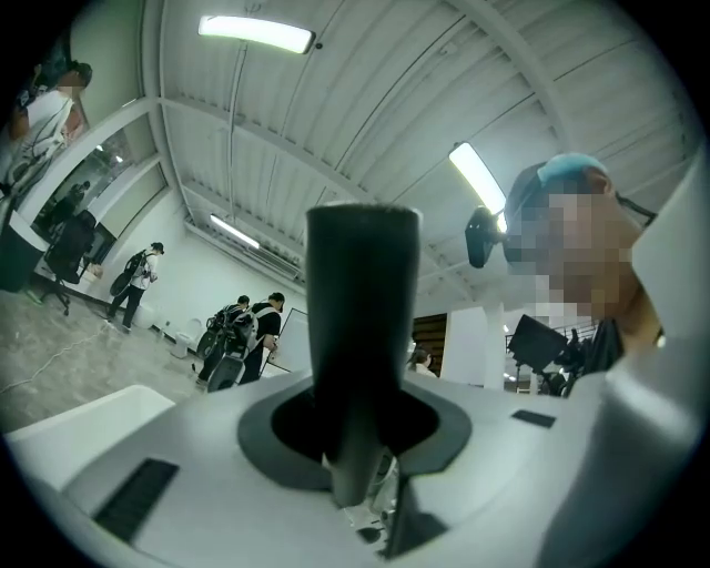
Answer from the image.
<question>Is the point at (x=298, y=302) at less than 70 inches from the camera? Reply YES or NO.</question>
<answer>NO</answer>
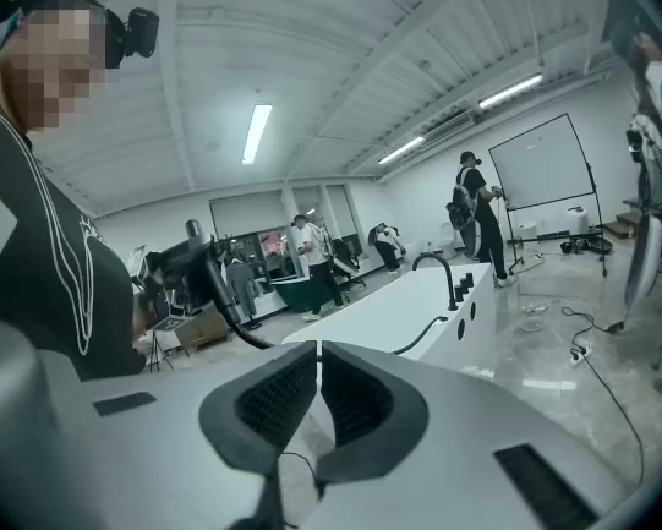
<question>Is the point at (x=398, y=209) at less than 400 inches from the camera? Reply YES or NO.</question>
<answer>YES</answer>
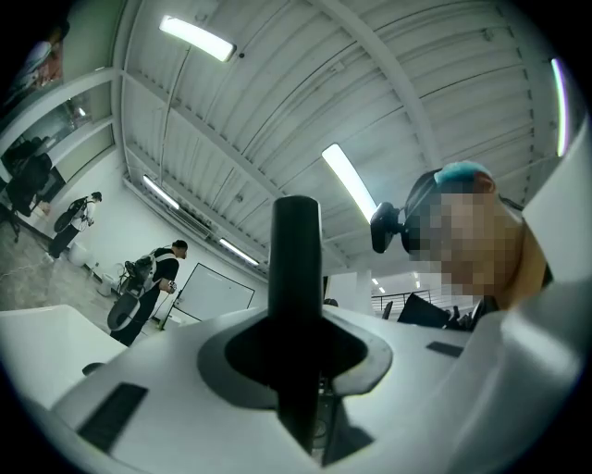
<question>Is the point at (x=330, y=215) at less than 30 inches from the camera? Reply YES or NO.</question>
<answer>NO</answer>
